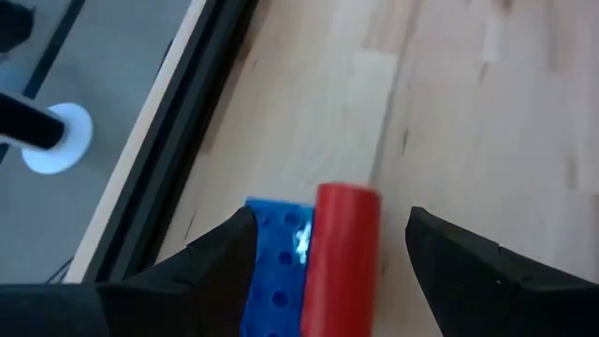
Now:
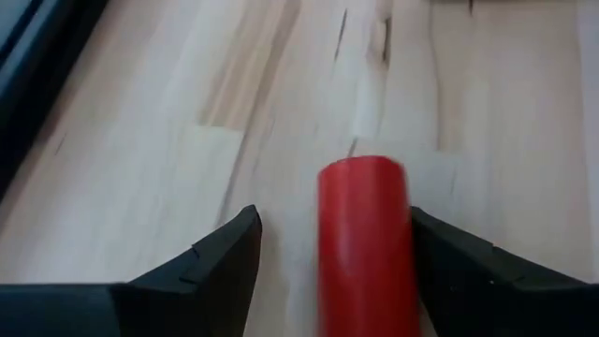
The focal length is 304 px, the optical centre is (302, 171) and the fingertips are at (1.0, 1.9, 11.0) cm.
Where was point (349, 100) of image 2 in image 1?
[480, 35]
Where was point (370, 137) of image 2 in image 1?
[497, 61]
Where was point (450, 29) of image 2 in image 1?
out of view
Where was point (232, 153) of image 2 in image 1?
[390, 73]
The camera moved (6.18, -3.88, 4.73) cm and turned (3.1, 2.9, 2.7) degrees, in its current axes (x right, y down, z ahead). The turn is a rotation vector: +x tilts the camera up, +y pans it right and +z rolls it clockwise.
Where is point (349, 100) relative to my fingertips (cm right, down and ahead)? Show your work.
Same point in image 1: (480, 35)
Lens distortion: small
With the camera's turn undone = (480, 35) rotated by (-3.1, -2.9, -2.7) degrees = (450, 50)
Disparity in x = 450 - 349 = 101 px
Pixels from centre = 450 - 302 = 148 px
Depth = (focal length × move right - pixels from centre × move ahead) / disparity = (304 × 6.18 - 148 × 4.73) / 101 = (1878.72 - 700.04) / 101 = 1178.68 / 101 = 11.7 cm
Right of the camera = (x - centre x) × depth / focal length = (349 - 302) × 11.7 / 304 = 1.8 cm
Down from the camera = (y - centre y) × depth / focal length = (100 - 171) × 11.7 / 304 = -2.7 cm
From the fingertips = (right, down, depth) - fingertips = (1.8, -2.7, 11.7) - (1.0, 1.9, 11.0) = (0.8, -4.6, 0.7) cm
Between the fingers? no
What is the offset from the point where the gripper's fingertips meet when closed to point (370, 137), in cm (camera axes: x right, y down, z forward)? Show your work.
Same point in image 1: (497, 61)
Lens distortion: small
With the camera's turn undone = (497, 61) rotated by (-3.1, -2.9, -2.7) degrees = (468, 74)
Disparity in x = 468 - 370 = 98 px
Pixels from centre = 468 - 302 = 166 px
Depth = (focal length × move right - pixels from centre × move ahead) / disparity = (304 × 6.18 - 166 × 4.73) / 98 = (1878.72 - 785.18) / 98 = 1093.54 / 98 = 11.2 cm
Right of the camera = (x - centre x) × depth / focal length = (370 - 302) × 11.2 / 304 = 2.5 cm
Down from the camera = (y - centre y) × depth / focal length = (137 - 171) × 11.2 / 304 = -1.3 cm
From the fingertips = (right, down, depth) - fingertips = (2.5, -1.3, 11.2) - (1.0, 1.9, 11.0) = (1.5, -3.2, 0.2) cm
Between the fingers? no
